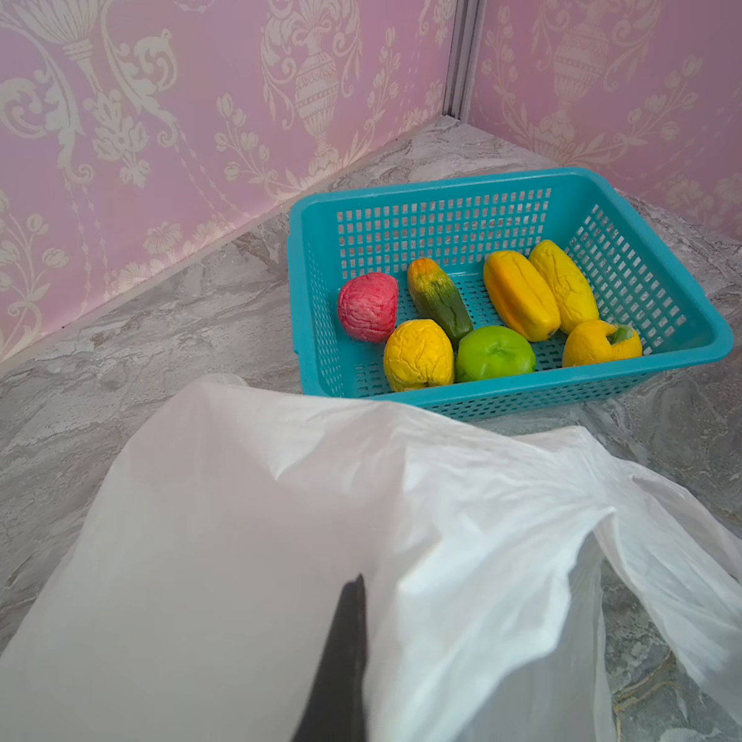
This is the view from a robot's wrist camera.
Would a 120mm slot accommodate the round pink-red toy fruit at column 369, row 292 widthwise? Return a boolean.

true

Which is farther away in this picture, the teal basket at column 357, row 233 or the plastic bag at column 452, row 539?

The teal basket is farther.

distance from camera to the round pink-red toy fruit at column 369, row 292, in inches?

Approximately 16.7in.

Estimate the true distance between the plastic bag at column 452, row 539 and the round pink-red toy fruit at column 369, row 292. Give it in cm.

The distance is about 36.2cm.

